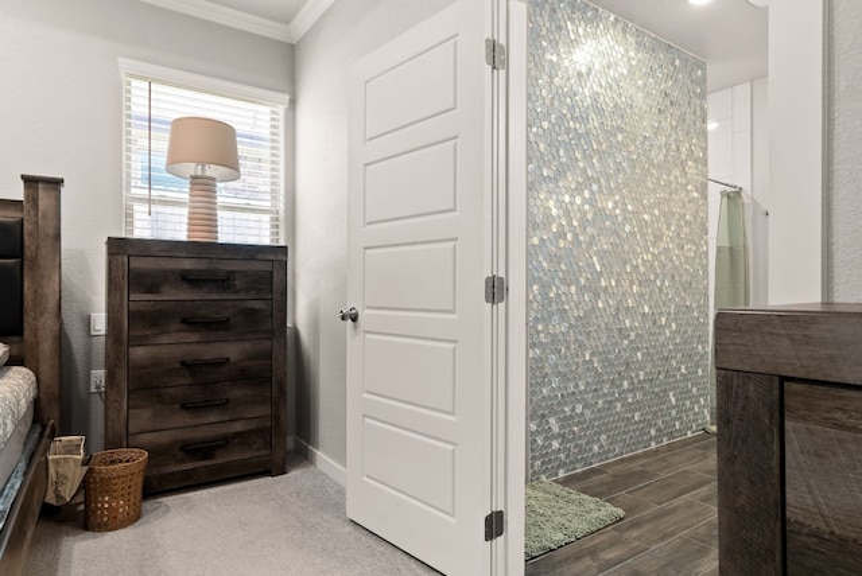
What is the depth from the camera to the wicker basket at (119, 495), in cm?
217.4
